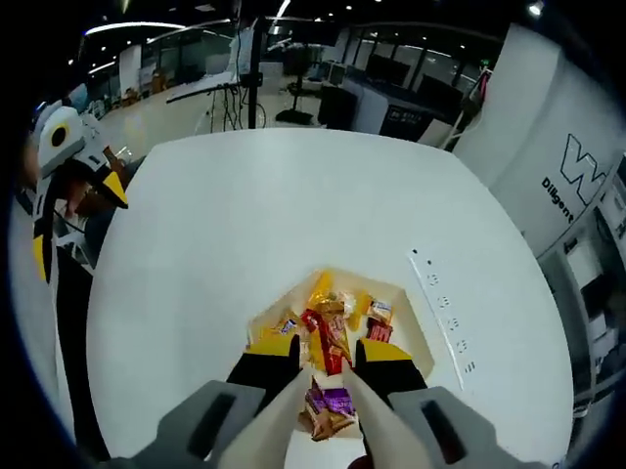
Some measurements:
The surface at (487, 338) is how far from the camera? Answer in cm. Leave out the unit.
Answer: 26.0
Guess how far the surface at (328, 138) is from the lens. Answer in cm. Leave out the unit.
Answer: 55.2
Tell me which of the surface at (199, 127) and the surface at (307, 263) sits nearer to the lens.
Answer: surface at (307, 263)
please estimate depth for the surface at (232, 165)
Answer in cm. Leave out the unit.
Answer: 40.0
Depth reading at the surface at (484, 179)? Answer in cm. Leave out the unit.
Answer: 174.1
Please tell me the depth of the surface at (268, 139) as seen from the camera. Answer in cm. Leave out the unit.
Answer: 49.6
